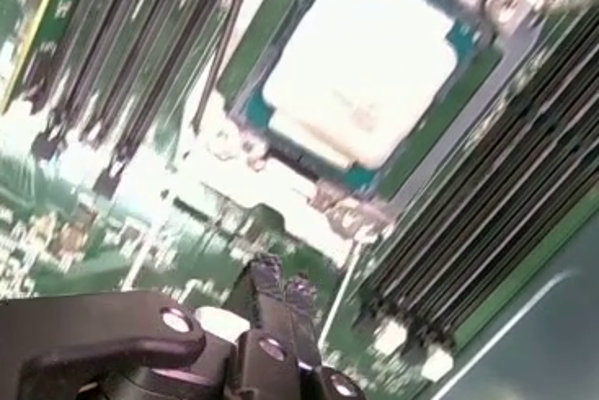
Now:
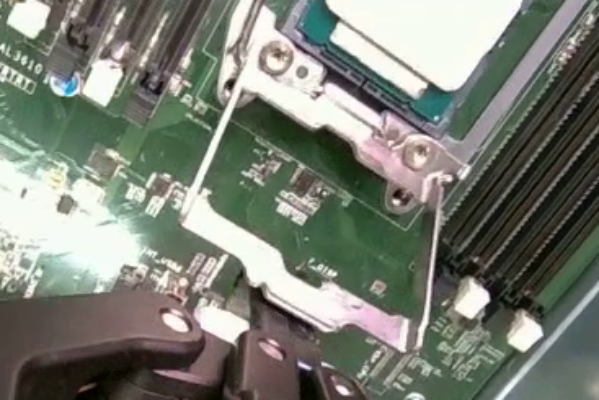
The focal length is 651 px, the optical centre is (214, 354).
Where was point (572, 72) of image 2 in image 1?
[485, 148]
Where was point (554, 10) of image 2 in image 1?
[467, 98]
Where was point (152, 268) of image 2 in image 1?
hidden
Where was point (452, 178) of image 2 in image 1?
[378, 236]
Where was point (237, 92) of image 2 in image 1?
[193, 161]
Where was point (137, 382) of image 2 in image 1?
moved
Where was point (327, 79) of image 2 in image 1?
[268, 154]
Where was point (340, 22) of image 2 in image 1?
[277, 110]
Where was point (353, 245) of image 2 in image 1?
hidden
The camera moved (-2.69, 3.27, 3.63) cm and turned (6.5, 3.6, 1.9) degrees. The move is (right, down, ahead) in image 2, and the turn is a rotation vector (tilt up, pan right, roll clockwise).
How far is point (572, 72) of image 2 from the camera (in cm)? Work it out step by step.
In image 1: (485, 148)
Lens distortion: small
Without the rotation = (485, 148) rotated by (-6.5, -3.6, -1.9) degrees = (426, 223)
Disparity in y = 223 - 72 = 151 px
Pixels from centre = 223 - 354 = -131 px
Depth = (focal length × move down - pixels from centre × move ahead) / disparity = (651 × 3.27 - (-131) × 3.63) / 151 = (2128.77 - (-475.53)) / 151 = 2604.3 / 151 = 17.2 cm
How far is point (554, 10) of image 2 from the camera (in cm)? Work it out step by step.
In image 1: (467, 98)
Lens distortion: small
Without the rotation = (467, 98) rotated by (-6.5, -3.6, -1.9) degrees = (406, 177)
Disparity in y = 177 - 10 = 167 px
Pixels from centre = 177 - 354 = -177 px
Depth = (focal length × move down - pixels from centre × move ahead) / disparity = (651 × 3.27 - (-177) × 3.63) / 167 = (2128.77 - (-642.51)) / 167 = 2771.28 / 167 = 16.6 cm
